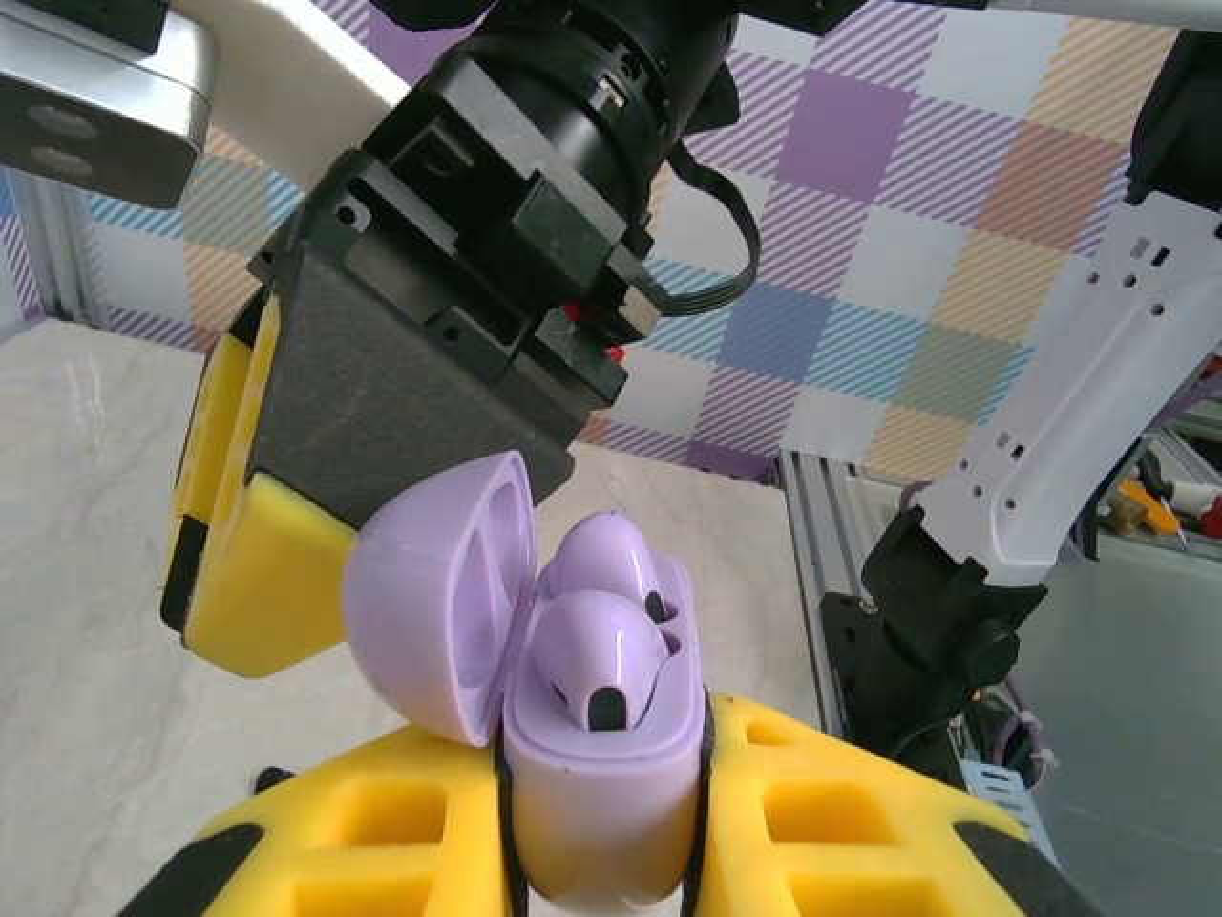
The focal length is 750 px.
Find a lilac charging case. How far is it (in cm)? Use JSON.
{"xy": [579, 658], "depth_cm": 6.9}
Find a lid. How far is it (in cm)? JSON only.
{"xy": [440, 577], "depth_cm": 6.5}
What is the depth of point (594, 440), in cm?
78.4
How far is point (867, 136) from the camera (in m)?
0.608
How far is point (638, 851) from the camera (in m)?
0.068
